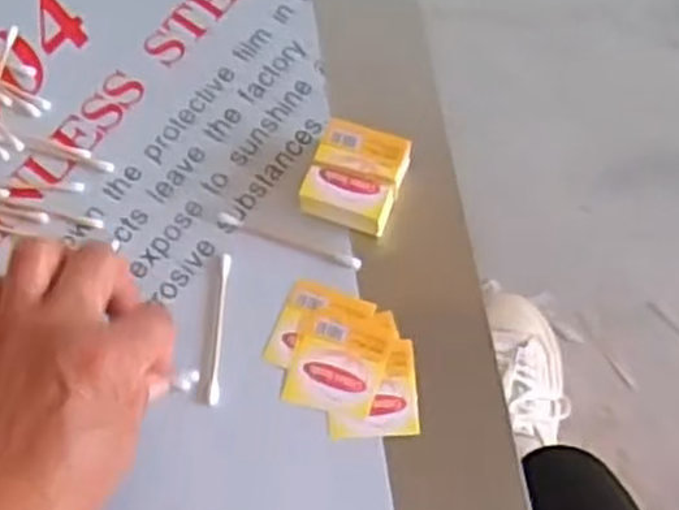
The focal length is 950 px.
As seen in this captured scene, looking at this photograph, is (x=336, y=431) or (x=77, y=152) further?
(x=77, y=152)

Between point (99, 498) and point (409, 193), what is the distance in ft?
0.67

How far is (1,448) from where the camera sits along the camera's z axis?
0.34 metres

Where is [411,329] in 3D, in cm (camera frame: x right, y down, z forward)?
(3.3, 3.4, 43.5)

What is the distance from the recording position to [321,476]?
40.9 cm

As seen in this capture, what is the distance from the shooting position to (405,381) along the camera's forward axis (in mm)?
424

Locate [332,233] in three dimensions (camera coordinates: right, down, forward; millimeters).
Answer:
(-3, -10, 454)

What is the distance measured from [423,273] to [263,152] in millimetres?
101

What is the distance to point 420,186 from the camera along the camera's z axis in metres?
0.46

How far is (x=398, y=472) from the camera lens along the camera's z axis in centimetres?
41.0

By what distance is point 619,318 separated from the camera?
914 mm

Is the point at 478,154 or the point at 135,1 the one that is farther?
the point at 478,154

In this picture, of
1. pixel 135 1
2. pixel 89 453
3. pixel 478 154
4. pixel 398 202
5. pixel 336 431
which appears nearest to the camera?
pixel 89 453

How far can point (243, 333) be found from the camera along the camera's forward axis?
0.43 meters

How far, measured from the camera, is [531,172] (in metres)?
1.02

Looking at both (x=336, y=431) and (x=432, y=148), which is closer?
(x=336, y=431)

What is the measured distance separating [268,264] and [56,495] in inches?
6.11

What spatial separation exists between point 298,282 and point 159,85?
0.439 feet

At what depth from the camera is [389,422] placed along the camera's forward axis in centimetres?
41.7

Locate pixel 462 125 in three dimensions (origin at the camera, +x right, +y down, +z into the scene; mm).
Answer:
(134, -142, 1044)

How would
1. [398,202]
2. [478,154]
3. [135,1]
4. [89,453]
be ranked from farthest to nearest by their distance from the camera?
1. [478,154]
2. [135,1]
3. [398,202]
4. [89,453]

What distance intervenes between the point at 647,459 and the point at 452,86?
441mm

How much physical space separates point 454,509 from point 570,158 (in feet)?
2.24
